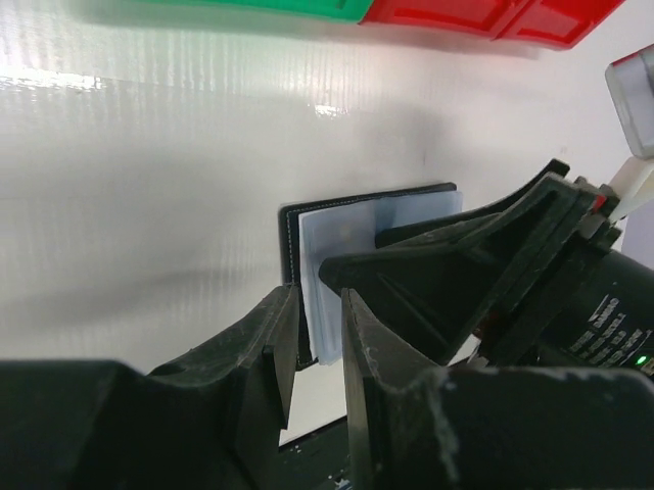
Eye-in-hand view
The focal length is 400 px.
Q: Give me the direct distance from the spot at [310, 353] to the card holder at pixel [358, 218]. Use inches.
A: around 3.6 inches
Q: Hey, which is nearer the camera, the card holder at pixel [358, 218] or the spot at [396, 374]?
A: the spot at [396, 374]
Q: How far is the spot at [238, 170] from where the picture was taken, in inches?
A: around 8.1 inches
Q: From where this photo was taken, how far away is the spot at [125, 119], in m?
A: around 0.168 meters
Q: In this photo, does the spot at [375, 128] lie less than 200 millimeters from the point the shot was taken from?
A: nope
